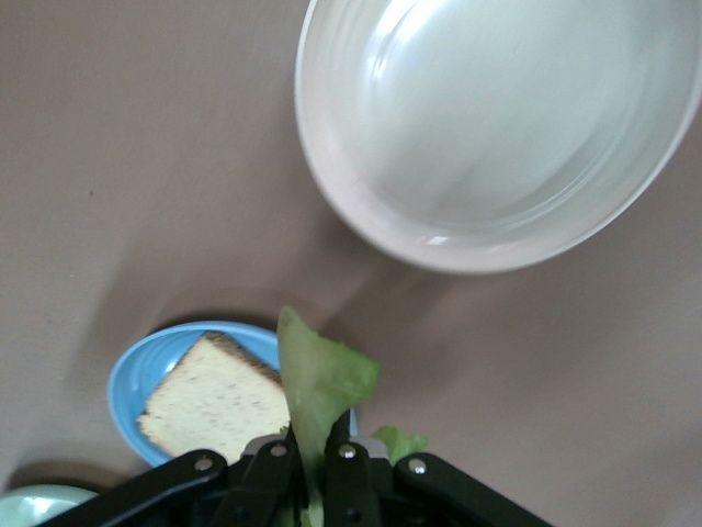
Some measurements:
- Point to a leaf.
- [320, 385]
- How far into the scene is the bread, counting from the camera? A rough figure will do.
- 335 mm
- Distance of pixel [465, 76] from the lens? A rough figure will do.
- 227 mm
